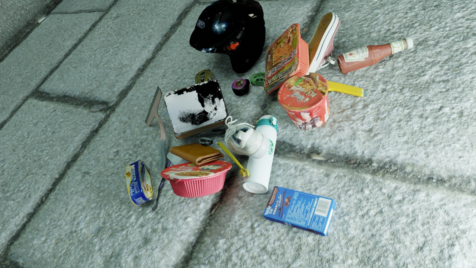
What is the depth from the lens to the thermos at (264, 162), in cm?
93.4
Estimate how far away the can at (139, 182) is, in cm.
104.2
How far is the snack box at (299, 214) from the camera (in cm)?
81.8
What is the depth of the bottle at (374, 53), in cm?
99.5
